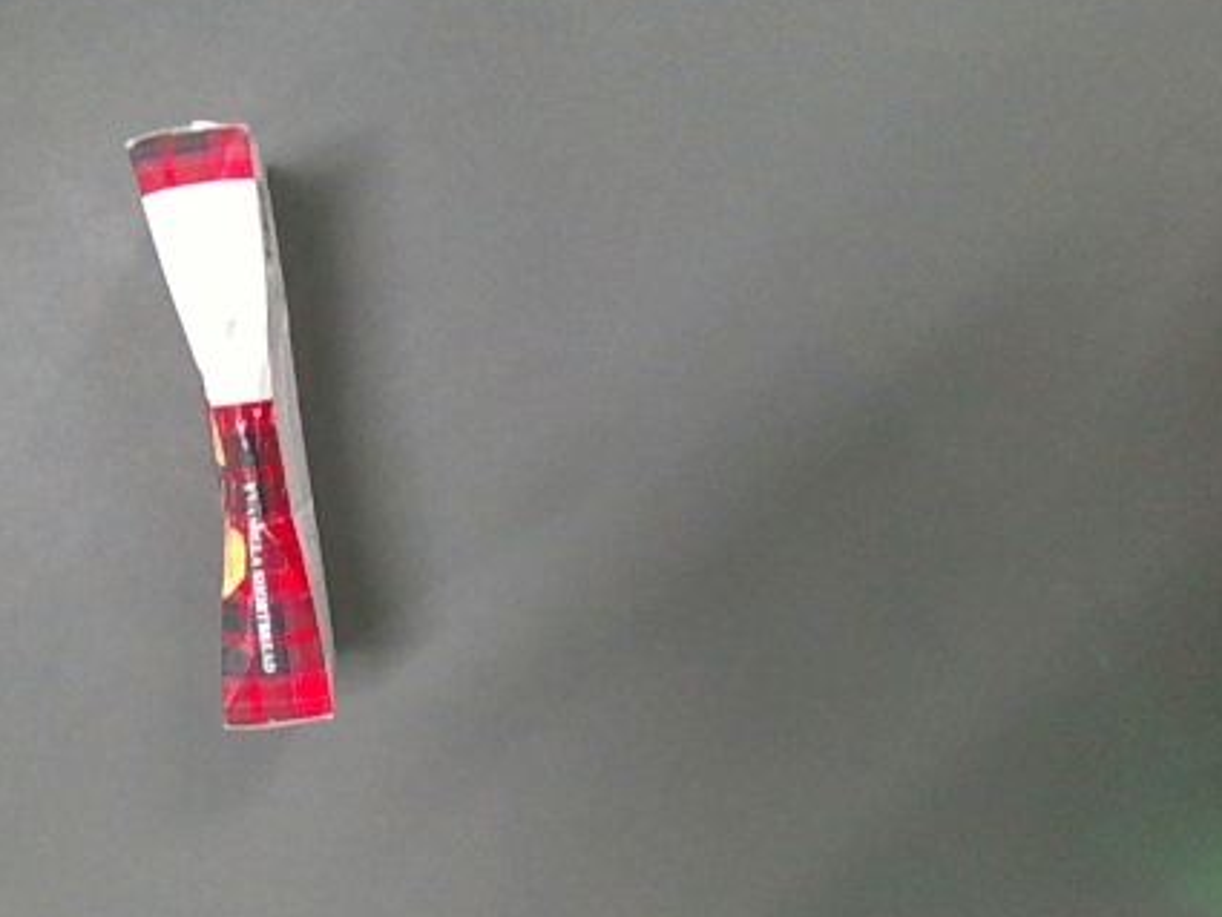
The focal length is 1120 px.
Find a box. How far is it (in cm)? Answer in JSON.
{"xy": [251, 464], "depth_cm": 38.5}
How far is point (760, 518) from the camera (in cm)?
51.7
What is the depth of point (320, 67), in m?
0.458
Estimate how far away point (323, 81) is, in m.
0.460
